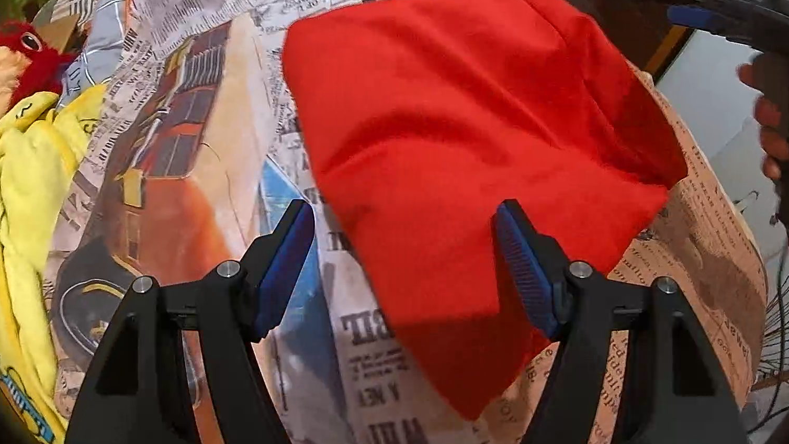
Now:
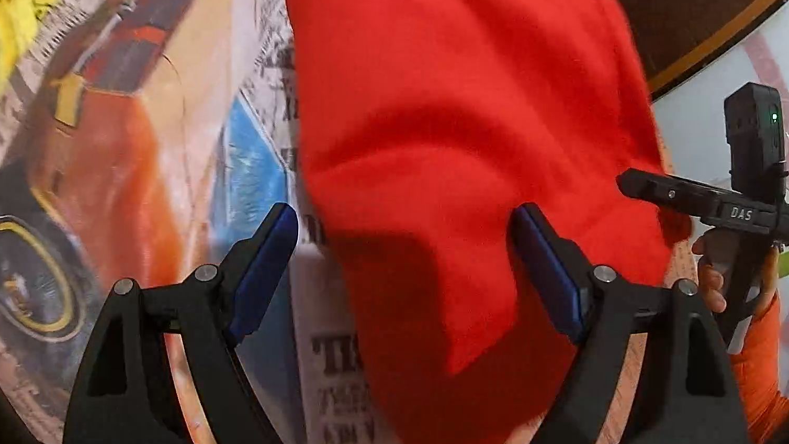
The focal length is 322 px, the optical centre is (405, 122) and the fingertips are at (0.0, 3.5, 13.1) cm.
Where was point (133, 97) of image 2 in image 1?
[186, 179]
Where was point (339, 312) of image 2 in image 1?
[362, 295]
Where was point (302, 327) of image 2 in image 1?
[334, 312]
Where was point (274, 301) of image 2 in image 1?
[313, 297]
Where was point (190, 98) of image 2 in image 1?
[231, 170]
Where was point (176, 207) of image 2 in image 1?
[234, 250]
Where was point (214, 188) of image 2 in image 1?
[260, 229]
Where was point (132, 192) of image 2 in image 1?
[198, 246]
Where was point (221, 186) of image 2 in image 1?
[265, 226]
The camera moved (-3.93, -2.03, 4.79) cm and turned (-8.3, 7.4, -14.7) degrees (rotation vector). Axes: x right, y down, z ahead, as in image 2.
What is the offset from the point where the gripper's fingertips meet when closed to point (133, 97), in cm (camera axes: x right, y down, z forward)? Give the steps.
Same point in image 1: (186, 179)
Lens distortion: too large to triangulate
Estimated depth ~ 16.3 cm
Right of the camera ~ -18.9 cm
Down from the camera ~ -1.7 cm
Offset = (right, down, depth) - fingertips = (-18.9, -1.7, 16.3) - (0.0, 3.5, 13.1) = (-18.9, -5.2, 3.2) cm
Between the fingers? no
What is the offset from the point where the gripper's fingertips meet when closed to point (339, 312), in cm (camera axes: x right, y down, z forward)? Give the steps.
Same point in image 1: (362, 295)
Lens distortion: noticeable, but triangulation still works here
Corrected for the turn = (362, 295) rotated by (8.3, -7.4, 14.7) degrees = (287, 223)
Parallax in y = 223 - 312 = -89 px
Pixels from centre = 223 - 122 = 101 px
Depth = (focal length * move down - pixels from centre * move ahead) / parallax = (322 * (-2.03) - 101 * 4.79) / (-89) = (-653.66 - 483.79) / (-89) = -1137.45 / (-89) = 12.8 cm
Right of the camera ~ -3.0 cm
Down from the camera ~ 8.8 cm
Offset = (right, down, depth) - fingertips = (-3.0, 8.8, 12.8) - (0.0, 3.5, 13.1) = (-3.0, 5.3, -0.3) cm
Between the fingers? no
